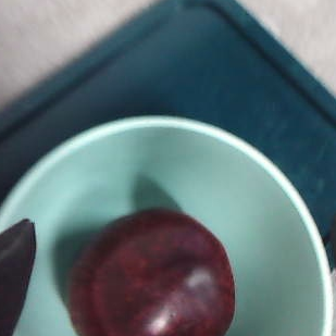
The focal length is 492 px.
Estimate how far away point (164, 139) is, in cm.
20.4
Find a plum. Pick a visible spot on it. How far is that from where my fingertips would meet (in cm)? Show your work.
Where the fingertips would meet: pixel (189, 230), depth ≈ 12.3 cm
Plum: pixel (153, 291), depth ≈ 16.8 cm
Forward = object depth - fingertip depth = 16.8 - 12.3 = 4.5 cm
Right of the fingertips ≈ -1.2 cm
Down from the fingertips ≈ 3.1 cm
Straight-line distance = √(forward² + right² + down²) = √(4.5² + (-1.2)² + 3.1²) = 5.6 cm
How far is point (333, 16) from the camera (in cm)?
30.7
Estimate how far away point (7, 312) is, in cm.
10.6
